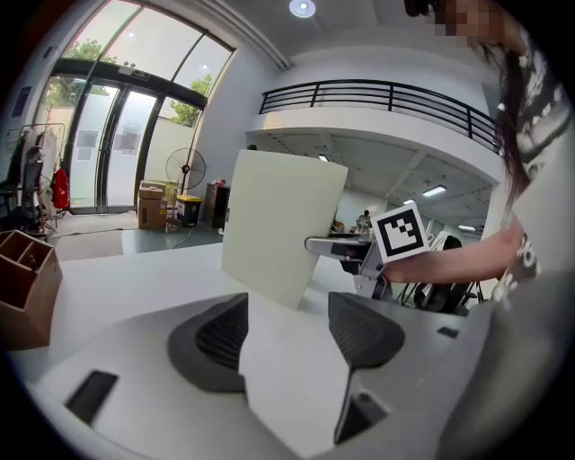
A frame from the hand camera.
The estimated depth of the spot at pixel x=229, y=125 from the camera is 259 centimetres.
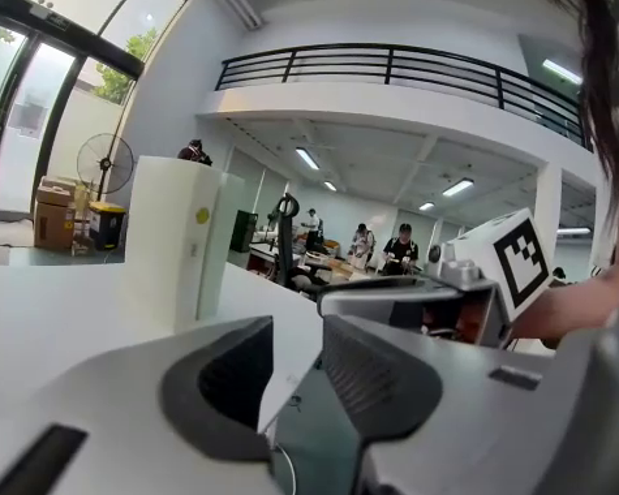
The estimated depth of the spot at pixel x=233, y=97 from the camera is 245 centimetres.
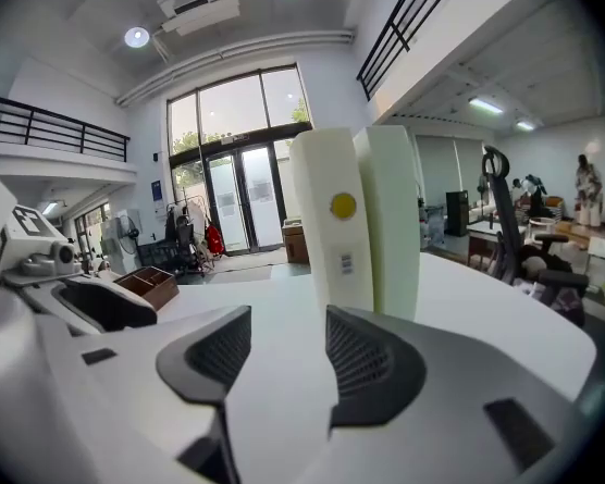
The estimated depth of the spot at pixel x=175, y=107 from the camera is 262 centimetres.
